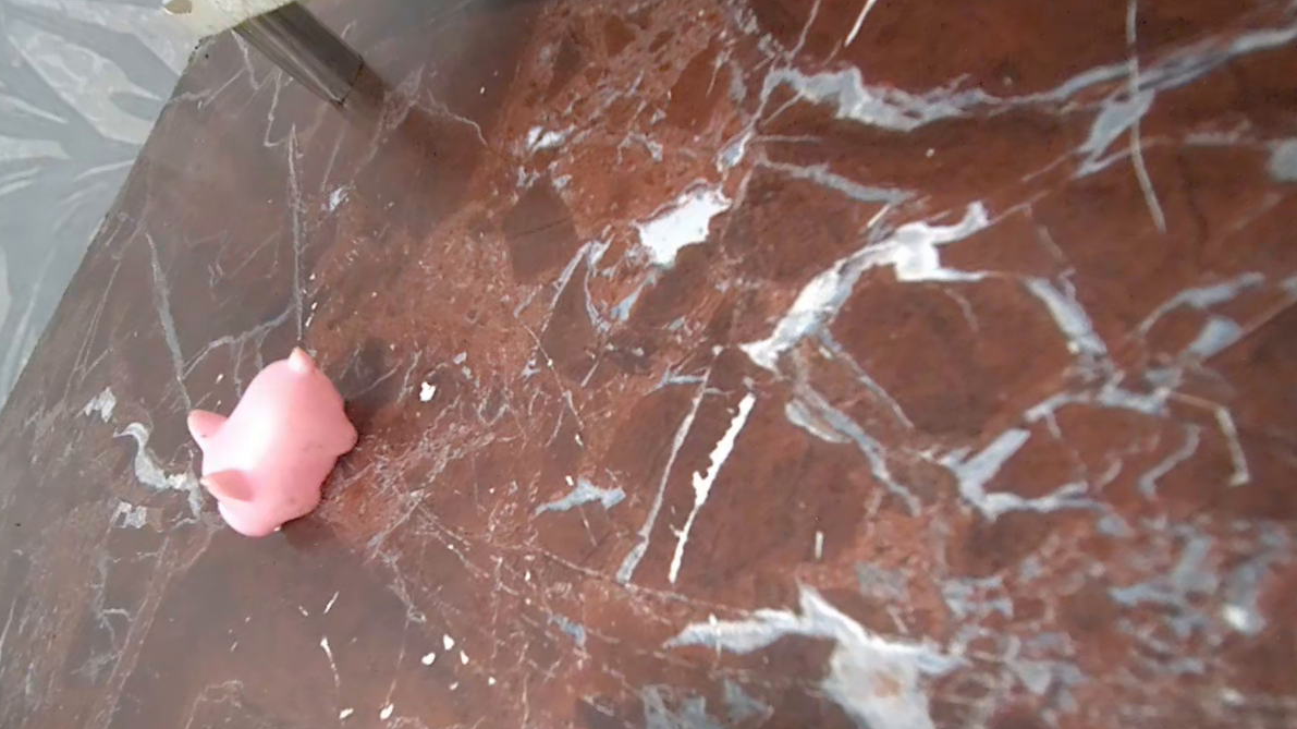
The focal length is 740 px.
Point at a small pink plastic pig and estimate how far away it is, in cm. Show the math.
Pixel: (269, 451)
Edge pixels: (244, 395), (313, 508)
Size in pixels = √((313 - 244)² + (508 - 395)²) = 132 px
Real size ≈ 3.3 cm
Distance = focal length × real size / size in pixels = 740 × 3.3 / 132 = 18.5 cm
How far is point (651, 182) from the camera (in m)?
0.17
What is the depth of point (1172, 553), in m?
0.08
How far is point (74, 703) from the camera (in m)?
0.26
